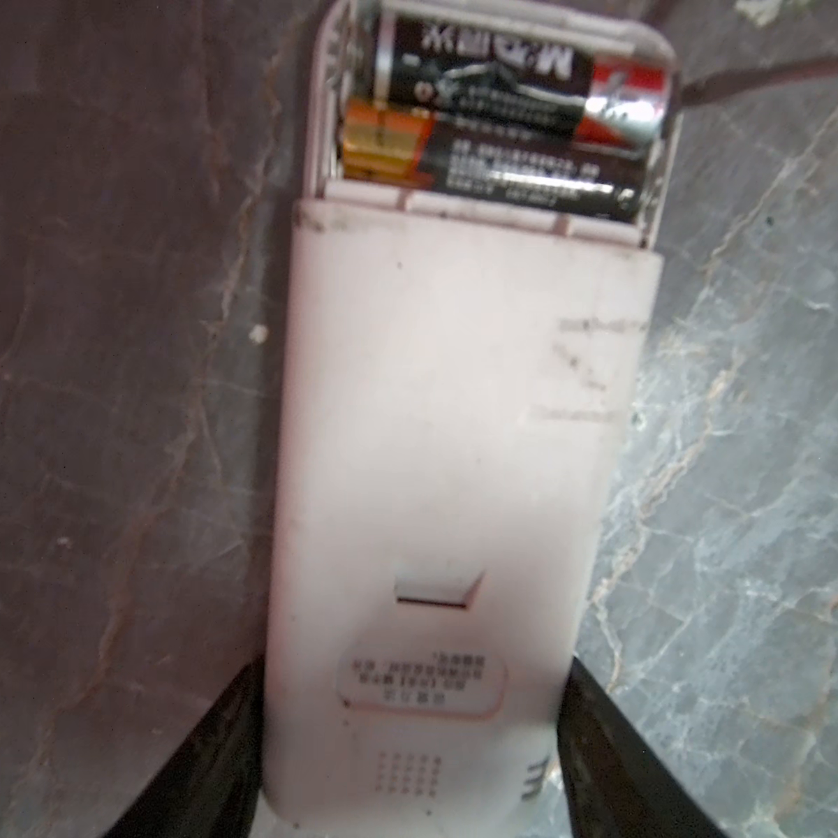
**Find the gripper displacement, left-right and up-down in the camera view, that aligns it with the battery at pixel x=425, y=149.
(A) 0.003 m to the right, then 0.089 m up (B) 0.003 m to the right, then 0.089 m down**
A

**What distance along the pointing axis separates the jaws from the battery at pixel x=425, y=149?**
0.013 m.

